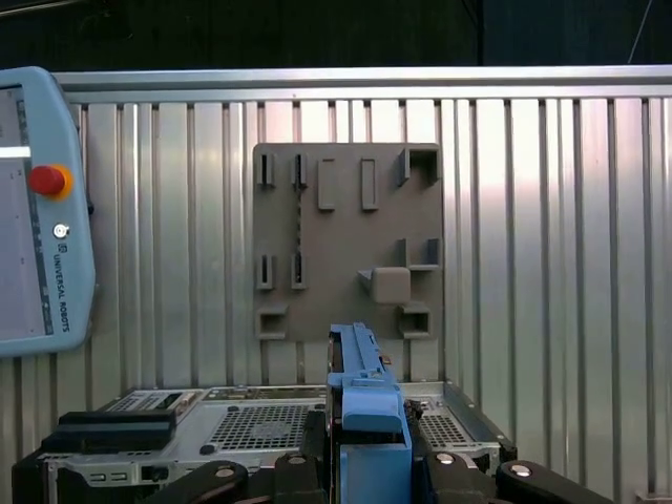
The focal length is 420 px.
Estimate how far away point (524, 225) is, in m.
0.465
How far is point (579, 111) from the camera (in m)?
0.469
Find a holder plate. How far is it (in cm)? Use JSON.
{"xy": [345, 237], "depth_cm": 45.3}
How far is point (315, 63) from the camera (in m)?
1.279
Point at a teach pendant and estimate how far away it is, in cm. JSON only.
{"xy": [37, 211], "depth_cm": 42.3}
